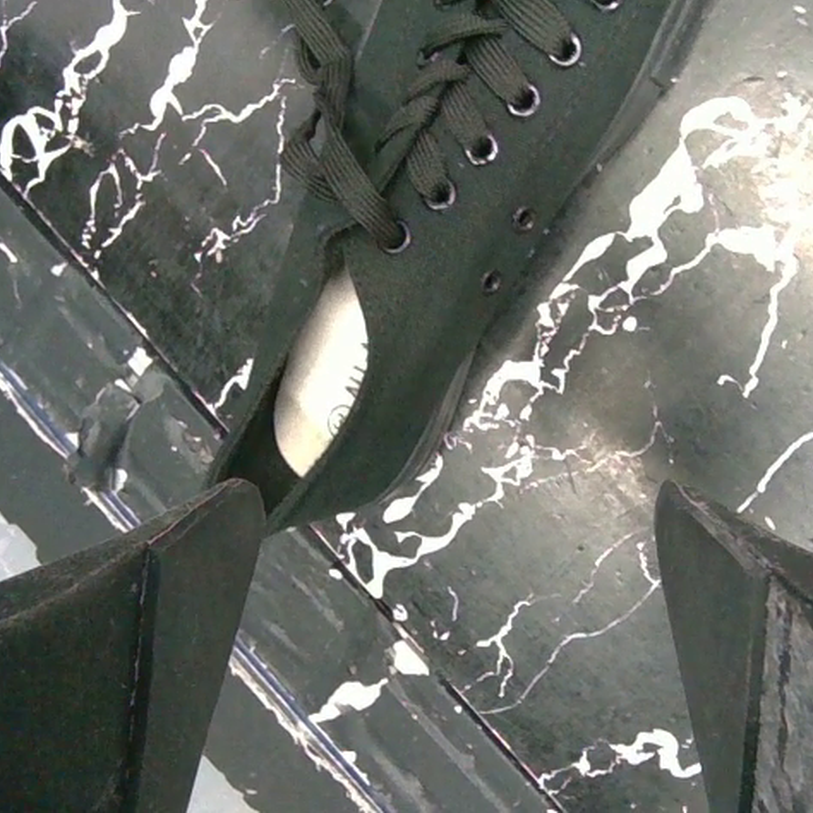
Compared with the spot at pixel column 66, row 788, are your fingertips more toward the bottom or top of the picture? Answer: The fingertips are closer to the top edge than the spot at pixel column 66, row 788.
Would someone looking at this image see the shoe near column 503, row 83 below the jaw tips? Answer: No.
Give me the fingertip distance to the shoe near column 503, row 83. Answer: The fingertips are 0.111 m from the shoe near column 503, row 83.
